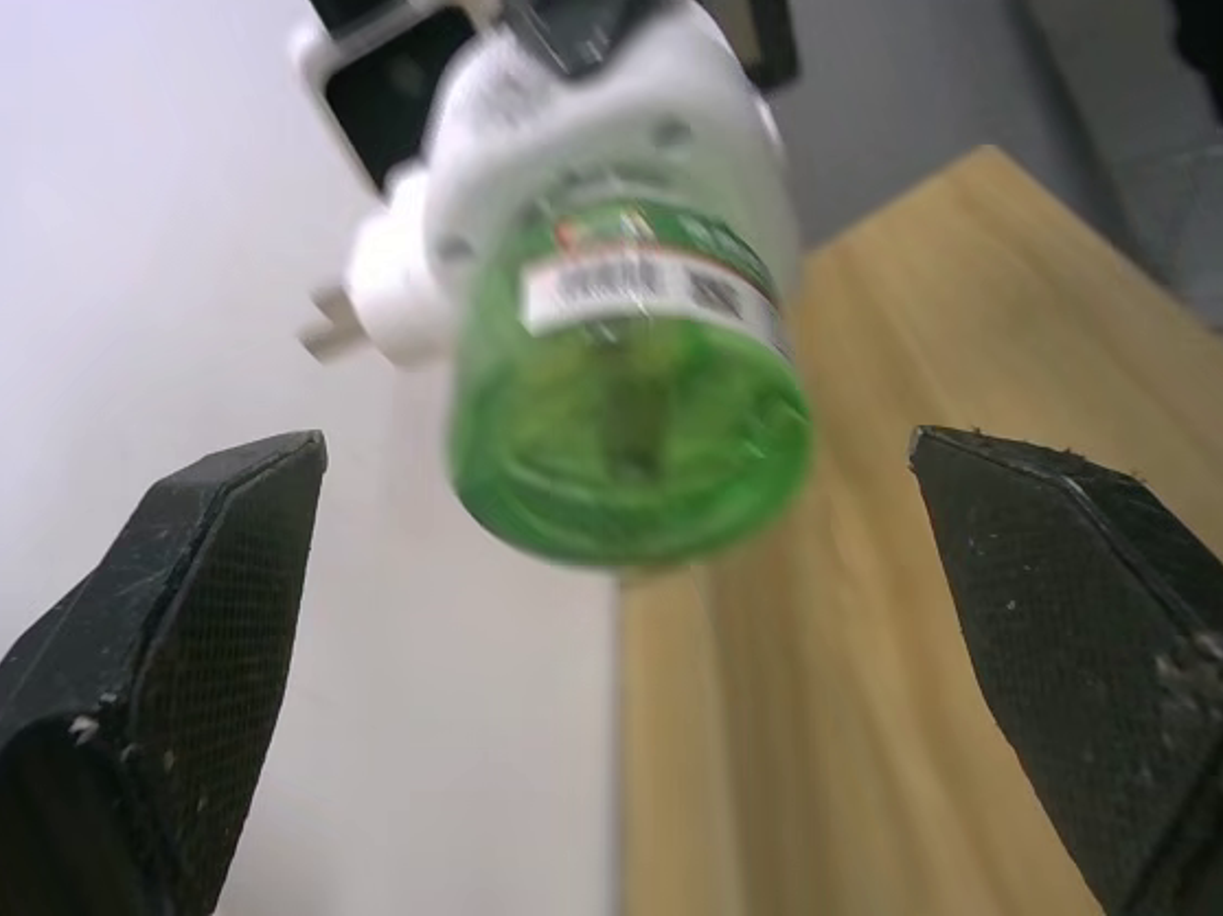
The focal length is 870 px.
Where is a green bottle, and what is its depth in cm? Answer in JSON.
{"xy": [586, 323], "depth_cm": 9.3}
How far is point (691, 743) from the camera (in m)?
0.39
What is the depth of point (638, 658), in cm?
43.6
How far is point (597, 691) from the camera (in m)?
0.39
